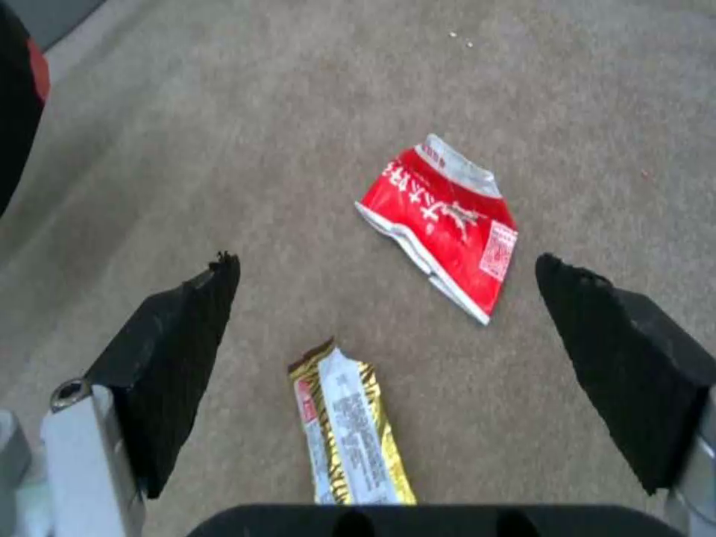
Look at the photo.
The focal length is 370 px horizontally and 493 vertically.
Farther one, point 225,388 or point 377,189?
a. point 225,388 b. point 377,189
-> b
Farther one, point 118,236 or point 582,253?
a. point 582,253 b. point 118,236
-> b
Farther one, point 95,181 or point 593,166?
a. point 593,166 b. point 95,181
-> b
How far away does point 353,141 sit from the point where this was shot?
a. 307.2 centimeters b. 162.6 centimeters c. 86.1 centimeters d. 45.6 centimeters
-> d
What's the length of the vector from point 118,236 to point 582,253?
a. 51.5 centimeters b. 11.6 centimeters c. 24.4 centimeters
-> a
